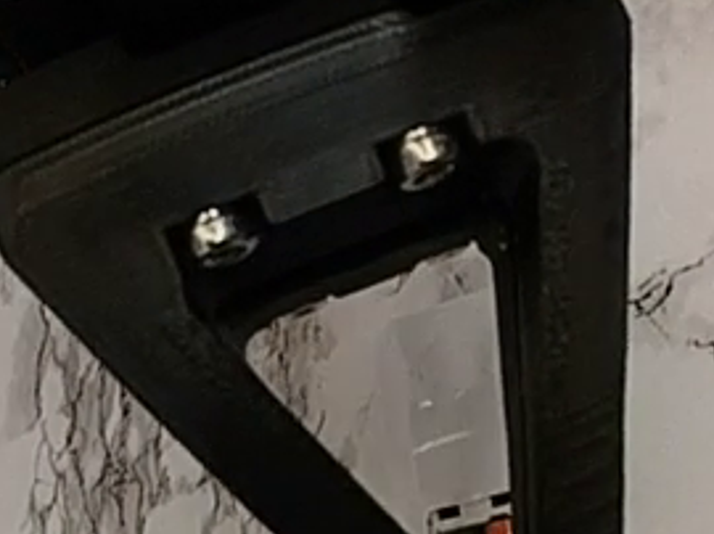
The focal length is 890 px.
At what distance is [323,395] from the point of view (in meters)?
0.256

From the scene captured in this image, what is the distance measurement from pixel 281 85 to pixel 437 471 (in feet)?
0.468

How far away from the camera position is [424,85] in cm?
8.2

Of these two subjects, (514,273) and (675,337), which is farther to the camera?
(675,337)

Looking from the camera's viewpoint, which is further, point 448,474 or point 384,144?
point 448,474

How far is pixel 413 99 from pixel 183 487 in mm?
213

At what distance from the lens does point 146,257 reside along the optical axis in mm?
81

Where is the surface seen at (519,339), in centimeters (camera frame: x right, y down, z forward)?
(1.6, 0.7, 8.7)

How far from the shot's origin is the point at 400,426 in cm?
23.9

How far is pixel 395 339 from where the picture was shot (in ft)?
0.815

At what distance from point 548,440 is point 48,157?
5.5cm

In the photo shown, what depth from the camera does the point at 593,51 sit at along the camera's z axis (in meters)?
0.083

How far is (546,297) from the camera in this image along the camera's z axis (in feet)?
0.276

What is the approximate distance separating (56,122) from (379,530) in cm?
4.9

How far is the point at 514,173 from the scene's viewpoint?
8.7 cm

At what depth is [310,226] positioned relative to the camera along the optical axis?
0.090 meters

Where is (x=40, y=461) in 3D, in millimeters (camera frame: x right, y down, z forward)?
(-116, 67, 306)

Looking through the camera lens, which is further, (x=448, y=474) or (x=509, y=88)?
(x=448, y=474)

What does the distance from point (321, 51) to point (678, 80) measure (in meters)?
0.187

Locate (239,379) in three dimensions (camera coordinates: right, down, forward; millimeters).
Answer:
(-11, 10, 82)

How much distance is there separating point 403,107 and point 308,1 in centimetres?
1.4
